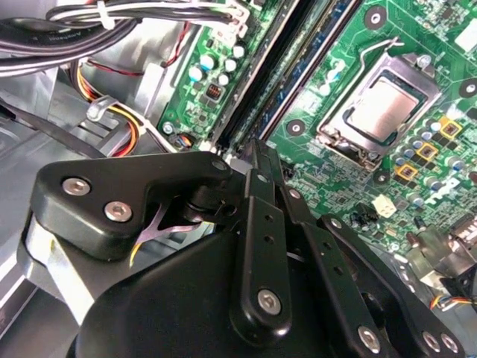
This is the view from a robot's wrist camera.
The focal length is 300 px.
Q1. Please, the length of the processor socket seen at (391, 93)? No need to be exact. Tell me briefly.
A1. Looks like 0.07 m.

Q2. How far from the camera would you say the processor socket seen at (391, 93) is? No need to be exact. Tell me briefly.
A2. Its depth is about 0.17 m.

